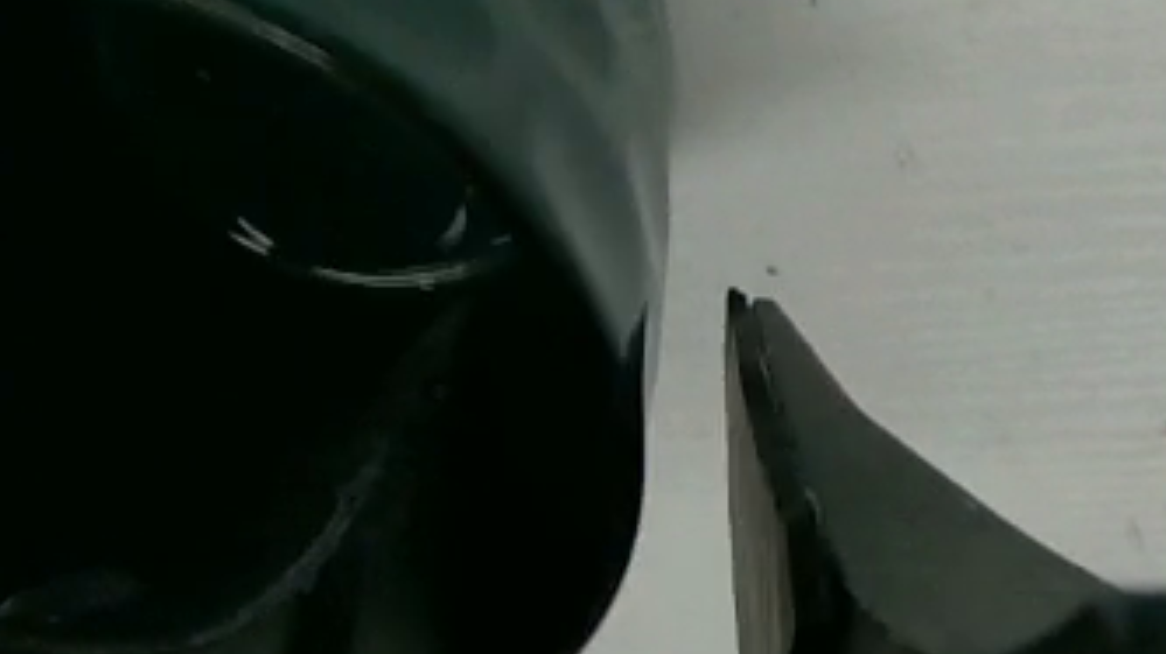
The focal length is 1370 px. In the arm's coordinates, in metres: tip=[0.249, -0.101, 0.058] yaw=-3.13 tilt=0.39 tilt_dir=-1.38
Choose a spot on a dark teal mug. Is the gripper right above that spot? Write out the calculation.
Dark teal mug: pixel (33, 243)
Going straight down, the gripper lands at: (604, 382)
Error right in the image: about -0.067 m
Error up in the image: about 0.010 m
Image right, in the arm's axes = (cos(yaw), sin(yaw)) = (cos(-3.13), sin(-3.13)) = (-1.000, -0.012)
Image up, in the arm's axes = (-sin(yaw), cos(yaw)) = (0.012, -1.000)
Move = error right * image right + error up * image up = -0.067 * (-1.000, -0.012) + 0.010 * (0.012, -1.000) = (0.067, -0.009) m
Target = tip + move = (0.249, -0.101) + (0.067, -0.009) = (0.316, -0.110) m
Length of the move = sqrt(0.067^2 + (-0.009)^2) = 0.068 m
Lined up (within 0.02 m)? 0.068 >= 0.02, so no
